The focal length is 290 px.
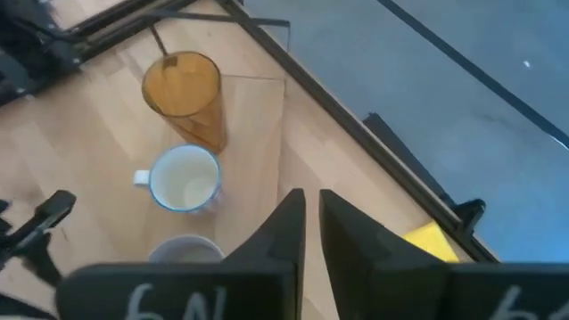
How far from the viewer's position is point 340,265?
0.264 feet

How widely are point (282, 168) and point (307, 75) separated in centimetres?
19.8

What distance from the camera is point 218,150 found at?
46.2 centimetres

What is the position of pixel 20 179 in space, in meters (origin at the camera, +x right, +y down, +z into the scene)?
(-0.451, 0.033, 0.492)

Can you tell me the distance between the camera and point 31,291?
0.43m

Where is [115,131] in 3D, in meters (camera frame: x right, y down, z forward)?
(-0.309, -0.052, 0.530)

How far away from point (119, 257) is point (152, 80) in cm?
29.2

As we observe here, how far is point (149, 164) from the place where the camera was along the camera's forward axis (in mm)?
508

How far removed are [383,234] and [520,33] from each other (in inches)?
94.89

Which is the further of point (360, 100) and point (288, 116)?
point (360, 100)

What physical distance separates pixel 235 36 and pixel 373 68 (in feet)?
4.14

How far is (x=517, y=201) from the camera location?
4.617 feet

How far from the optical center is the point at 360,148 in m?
0.54

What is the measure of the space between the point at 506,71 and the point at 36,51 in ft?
7.03

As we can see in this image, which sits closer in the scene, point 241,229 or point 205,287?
point 205,287

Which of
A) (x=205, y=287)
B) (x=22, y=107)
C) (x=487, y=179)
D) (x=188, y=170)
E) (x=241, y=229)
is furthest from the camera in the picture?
(x=487, y=179)

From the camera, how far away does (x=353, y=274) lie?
0.07 meters

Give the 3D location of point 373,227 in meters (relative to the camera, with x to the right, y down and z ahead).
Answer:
(0.024, 0.018, 0.077)

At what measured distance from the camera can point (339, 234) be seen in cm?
8.0

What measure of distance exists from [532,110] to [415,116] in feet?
2.23

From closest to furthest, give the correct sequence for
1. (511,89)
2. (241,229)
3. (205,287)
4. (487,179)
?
(205,287) < (241,229) < (487,179) < (511,89)

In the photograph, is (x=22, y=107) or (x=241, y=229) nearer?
(x=241, y=229)

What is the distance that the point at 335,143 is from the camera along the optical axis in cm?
53.6
